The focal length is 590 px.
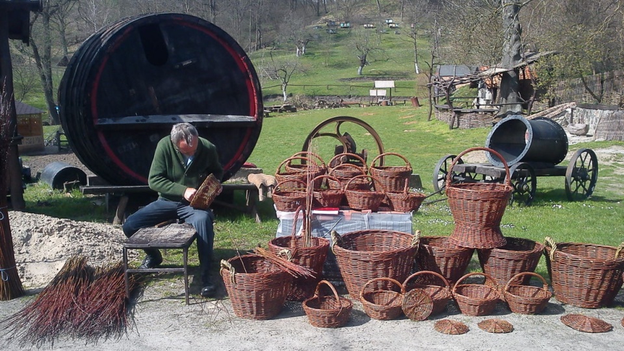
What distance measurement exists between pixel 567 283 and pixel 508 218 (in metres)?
4.11

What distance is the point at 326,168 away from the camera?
7965mm

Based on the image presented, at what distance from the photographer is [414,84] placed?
55.4 metres

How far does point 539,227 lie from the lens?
26.9 feet

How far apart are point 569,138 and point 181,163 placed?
1701cm

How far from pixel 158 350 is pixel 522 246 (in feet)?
11.0

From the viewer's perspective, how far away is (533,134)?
10.1 meters

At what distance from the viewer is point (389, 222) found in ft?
19.6

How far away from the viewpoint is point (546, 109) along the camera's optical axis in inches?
947

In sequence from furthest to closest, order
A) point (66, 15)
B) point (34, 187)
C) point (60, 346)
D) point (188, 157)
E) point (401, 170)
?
point (66, 15) > point (34, 187) > point (401, 170) > point (188, 157) > point (60, 346)

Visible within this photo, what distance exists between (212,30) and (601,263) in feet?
18.3

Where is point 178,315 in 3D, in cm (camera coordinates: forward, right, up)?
(487, -109, -115)

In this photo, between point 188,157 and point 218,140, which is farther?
point 218,140

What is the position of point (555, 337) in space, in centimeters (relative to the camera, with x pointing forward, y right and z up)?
(443, 181, -121)

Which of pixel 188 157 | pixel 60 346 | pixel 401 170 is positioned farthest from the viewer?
pixel 401 170

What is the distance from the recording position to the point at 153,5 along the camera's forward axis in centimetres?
4666

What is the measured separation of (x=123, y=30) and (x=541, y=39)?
958 inches

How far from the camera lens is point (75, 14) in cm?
4553

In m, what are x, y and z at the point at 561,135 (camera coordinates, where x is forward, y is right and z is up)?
(10.62, 4.46, 0.72)

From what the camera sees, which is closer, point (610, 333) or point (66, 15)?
point (610, 333)

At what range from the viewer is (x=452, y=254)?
5215 millimetres

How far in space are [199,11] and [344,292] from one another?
57903 millimetres

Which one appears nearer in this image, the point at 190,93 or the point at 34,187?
the point at 190,93
